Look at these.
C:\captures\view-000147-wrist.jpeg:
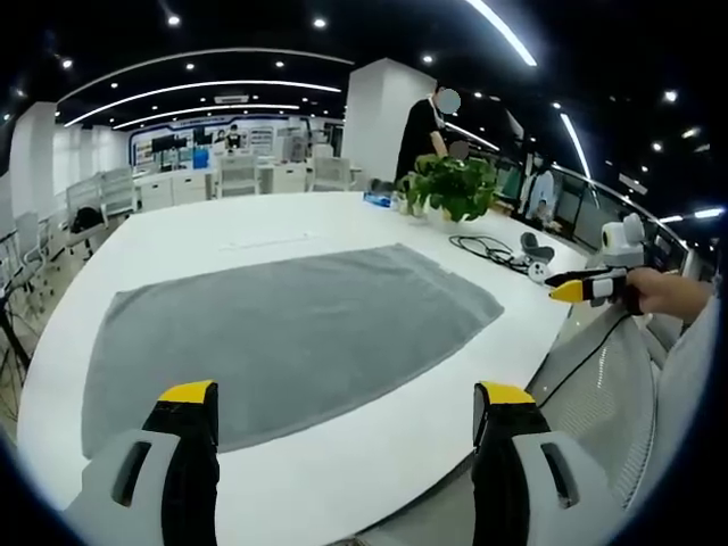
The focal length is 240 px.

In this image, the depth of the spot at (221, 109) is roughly 420.8 centimeters.
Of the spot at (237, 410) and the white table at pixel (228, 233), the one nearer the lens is the spot at (237, 410).
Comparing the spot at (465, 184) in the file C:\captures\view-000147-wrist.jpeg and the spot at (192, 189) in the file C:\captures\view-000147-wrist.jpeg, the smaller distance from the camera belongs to the spot at (465, 184) in the file C:\captures\view-000147-wrist.jpeg.
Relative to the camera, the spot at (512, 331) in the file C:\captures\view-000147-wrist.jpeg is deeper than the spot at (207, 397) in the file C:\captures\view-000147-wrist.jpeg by 29.4 centimeters.
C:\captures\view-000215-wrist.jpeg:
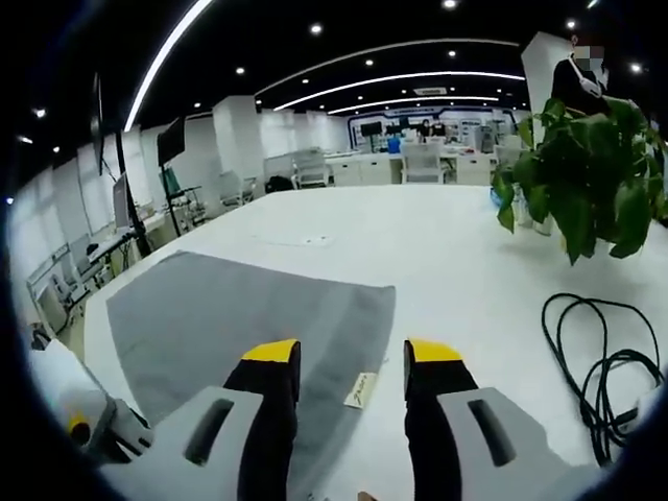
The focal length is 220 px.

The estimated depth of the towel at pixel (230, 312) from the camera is 29.7 centimeters.
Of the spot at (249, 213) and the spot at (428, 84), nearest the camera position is the spot at (249, 213).
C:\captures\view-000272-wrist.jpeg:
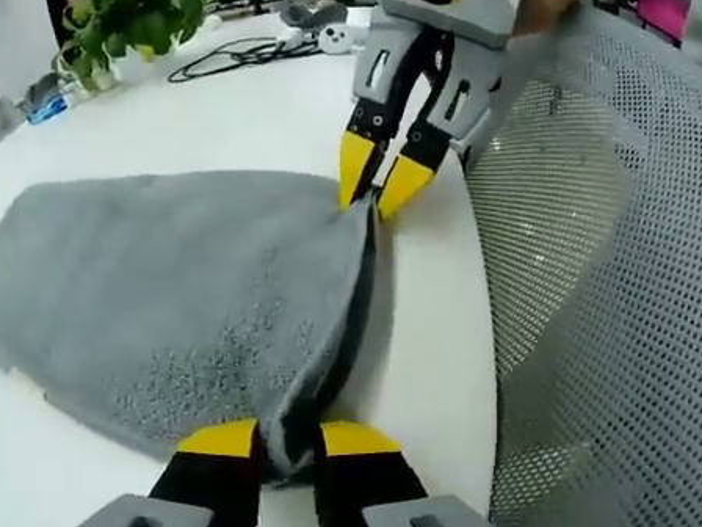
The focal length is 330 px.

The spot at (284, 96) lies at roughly 36.4 centimeters from the camera.
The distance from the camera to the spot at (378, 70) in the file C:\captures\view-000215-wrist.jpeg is 380.5 centimeters.
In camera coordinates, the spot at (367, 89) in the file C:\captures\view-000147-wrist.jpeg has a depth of 294.0 centimeters.
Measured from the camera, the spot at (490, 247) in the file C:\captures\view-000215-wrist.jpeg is 35.6 centimeters away.
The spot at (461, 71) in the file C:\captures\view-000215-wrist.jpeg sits 319.8 centimeters from the camera.
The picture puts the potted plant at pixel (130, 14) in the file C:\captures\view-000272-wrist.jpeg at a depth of 39.0 centimeters.
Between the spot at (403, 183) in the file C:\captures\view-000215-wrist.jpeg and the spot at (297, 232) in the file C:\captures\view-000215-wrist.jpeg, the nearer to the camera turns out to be the spot at (297, 232) in the file C:\captures\view-000215-wrist.jpeg.
